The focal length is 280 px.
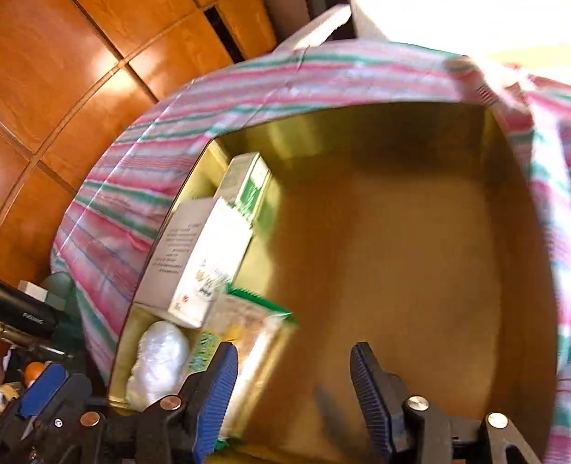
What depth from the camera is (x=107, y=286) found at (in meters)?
0.312

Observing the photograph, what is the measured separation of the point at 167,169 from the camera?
1.324 feet

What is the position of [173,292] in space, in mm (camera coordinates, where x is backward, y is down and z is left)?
(-179, 39, 76)

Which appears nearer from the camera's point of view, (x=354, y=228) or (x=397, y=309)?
(x=397, y=309)

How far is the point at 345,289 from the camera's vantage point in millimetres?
194

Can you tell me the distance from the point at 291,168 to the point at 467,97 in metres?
0.226

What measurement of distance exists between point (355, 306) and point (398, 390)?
113 mm

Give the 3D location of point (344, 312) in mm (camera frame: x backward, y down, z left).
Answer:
(-185, 55, -40)

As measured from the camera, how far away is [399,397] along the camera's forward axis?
0.069 meters

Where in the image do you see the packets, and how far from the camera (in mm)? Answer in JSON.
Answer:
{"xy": [249, 334], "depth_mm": 176}

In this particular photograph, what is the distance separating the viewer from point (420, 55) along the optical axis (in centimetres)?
32.2

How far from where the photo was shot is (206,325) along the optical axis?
0.620 feet

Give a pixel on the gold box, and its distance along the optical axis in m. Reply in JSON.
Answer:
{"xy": [503, 173], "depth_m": 0.164}

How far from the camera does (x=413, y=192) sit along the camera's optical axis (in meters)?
0.215

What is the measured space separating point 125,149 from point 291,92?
0.428 m

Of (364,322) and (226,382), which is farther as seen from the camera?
(364,322)

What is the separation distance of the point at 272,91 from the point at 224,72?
206mm

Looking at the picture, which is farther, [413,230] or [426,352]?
[413,230]

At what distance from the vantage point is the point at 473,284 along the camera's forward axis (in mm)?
158
